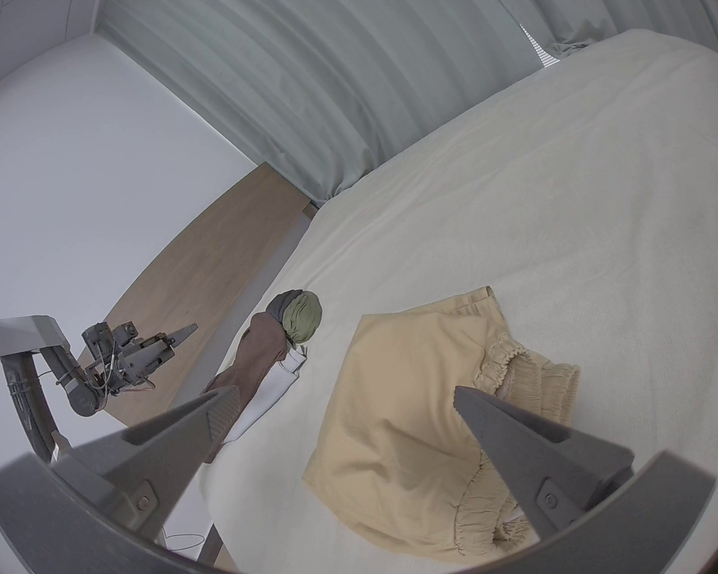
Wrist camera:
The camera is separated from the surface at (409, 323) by 25.7 cm.
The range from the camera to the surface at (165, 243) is 82.7 cm.
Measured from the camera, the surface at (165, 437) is 4.3 cm away.
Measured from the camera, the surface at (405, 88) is 80.8 cm away.
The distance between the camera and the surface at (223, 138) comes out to 115.0 cm.
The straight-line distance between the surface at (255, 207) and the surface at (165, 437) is 129.9 cm.
